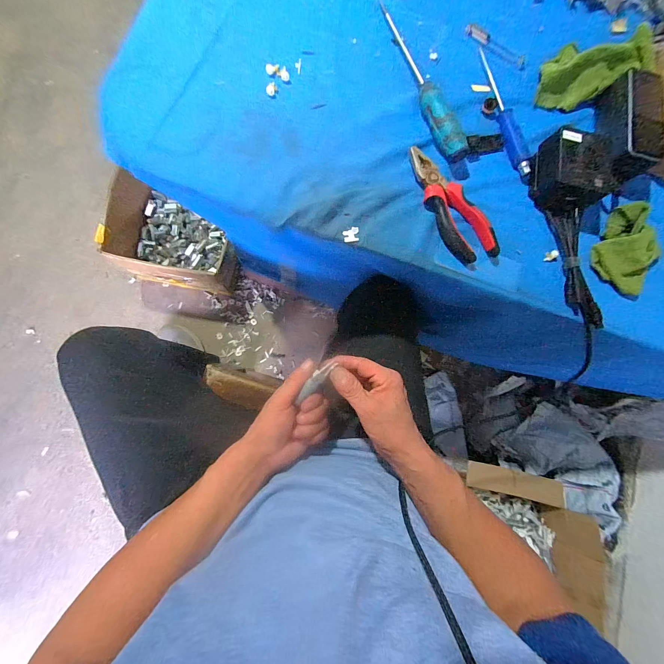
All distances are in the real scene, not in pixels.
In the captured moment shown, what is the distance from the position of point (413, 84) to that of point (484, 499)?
3.087 feet

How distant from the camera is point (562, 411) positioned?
809 millimetres

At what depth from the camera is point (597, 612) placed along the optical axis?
0.691m

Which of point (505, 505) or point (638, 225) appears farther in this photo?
point (505, 505)

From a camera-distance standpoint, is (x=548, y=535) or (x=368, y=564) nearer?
(x=368, y=564)

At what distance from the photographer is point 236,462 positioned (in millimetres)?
320

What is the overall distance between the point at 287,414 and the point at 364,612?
18.0 centimetres

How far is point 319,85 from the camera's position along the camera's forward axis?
380mm

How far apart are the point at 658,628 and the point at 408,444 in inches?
32.68

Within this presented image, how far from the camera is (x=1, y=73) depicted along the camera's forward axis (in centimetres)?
94.8

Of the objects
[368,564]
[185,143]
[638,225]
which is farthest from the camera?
[638,225]

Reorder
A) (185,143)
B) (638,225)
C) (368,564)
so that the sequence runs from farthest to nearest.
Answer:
(638,225)
(185,143)
(368,564)

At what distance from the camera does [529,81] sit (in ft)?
1.361

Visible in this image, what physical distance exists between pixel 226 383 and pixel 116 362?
16.5 centimetres

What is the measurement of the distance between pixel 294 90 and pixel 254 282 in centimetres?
64.0

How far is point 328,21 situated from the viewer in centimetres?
39.8

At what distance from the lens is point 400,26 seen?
1.333ft

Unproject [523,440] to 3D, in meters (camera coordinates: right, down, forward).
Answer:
(0.552, 0.313, 0.863)

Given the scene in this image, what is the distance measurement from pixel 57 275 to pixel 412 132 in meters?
1.077

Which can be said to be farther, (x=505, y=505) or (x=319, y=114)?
(x=505, y=505)

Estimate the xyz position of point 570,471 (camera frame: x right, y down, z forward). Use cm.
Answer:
(63.7, 37.2, 79.9)

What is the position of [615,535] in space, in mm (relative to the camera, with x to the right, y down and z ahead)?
(682, 490, 719)

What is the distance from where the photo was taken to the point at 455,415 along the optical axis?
3.102ft
